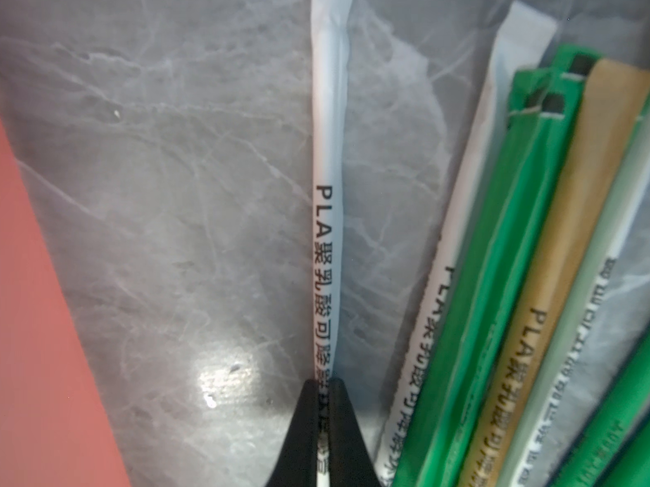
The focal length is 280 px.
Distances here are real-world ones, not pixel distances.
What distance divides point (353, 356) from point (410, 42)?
0.302ft

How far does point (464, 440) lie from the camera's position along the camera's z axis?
93mm

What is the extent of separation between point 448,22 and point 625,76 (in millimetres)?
46

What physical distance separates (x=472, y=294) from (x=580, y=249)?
0.032 metres

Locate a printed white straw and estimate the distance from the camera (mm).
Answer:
[328, 209], 85 mm

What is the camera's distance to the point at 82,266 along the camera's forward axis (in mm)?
91

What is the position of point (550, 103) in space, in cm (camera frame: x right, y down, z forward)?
(5.8, -3.4, 7.0)

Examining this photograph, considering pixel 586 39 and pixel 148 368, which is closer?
pixel 586 39

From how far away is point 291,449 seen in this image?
0.066m

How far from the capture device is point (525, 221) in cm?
7.8

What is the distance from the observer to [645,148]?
73mm

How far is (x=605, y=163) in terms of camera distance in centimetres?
7.5

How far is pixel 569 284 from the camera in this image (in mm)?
82

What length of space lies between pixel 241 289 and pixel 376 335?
4.7 cm

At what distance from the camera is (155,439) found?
0.336 ft

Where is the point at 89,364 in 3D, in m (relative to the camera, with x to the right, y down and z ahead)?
(-0.082, 0.039, 0.097)
